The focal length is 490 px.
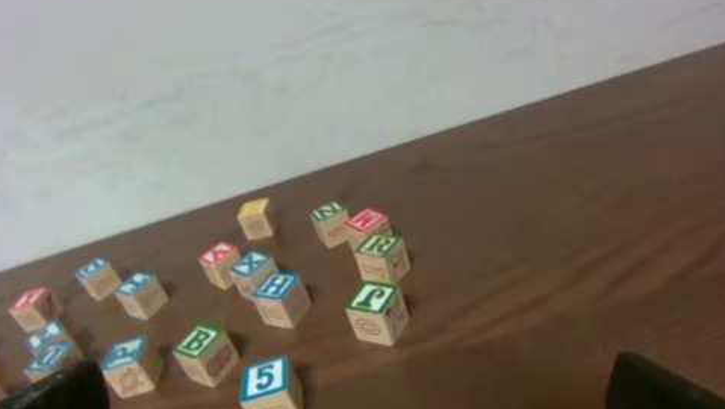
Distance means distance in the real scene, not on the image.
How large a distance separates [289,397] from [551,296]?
184 mm

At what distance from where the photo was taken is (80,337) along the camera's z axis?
447mm

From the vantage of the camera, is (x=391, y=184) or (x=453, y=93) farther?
(x=453, y=93)

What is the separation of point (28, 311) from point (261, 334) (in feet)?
0.857

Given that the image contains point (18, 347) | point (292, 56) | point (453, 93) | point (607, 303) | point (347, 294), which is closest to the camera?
point (607, 303)

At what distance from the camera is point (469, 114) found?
61.8 cm

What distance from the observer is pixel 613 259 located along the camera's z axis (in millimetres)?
345

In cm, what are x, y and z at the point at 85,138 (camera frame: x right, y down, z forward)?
(-32.7, -7.8, 57.2)

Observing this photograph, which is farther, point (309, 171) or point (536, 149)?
point (309, 171)

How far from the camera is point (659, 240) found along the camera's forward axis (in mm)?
349

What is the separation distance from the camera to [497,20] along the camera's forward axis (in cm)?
57.2

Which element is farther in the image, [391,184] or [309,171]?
[309,171]

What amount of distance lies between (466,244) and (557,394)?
158mm

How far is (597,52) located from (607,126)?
13.8 cm

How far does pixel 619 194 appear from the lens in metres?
0.409

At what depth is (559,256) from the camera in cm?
36.2

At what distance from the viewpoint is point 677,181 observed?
1.321ft

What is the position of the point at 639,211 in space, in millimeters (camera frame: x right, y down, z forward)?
(213, 6, 382)

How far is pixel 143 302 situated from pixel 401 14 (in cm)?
40.3

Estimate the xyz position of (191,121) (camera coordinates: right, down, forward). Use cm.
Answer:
(-20.2, -9.7, 57.9)

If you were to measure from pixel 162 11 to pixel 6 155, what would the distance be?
0.850 ft

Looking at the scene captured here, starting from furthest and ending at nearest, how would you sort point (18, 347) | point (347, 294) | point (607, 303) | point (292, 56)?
point (292, 56)
point (18, 347)
point (347, 294)
point (607, 303)

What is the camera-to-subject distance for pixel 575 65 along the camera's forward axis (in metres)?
0.607
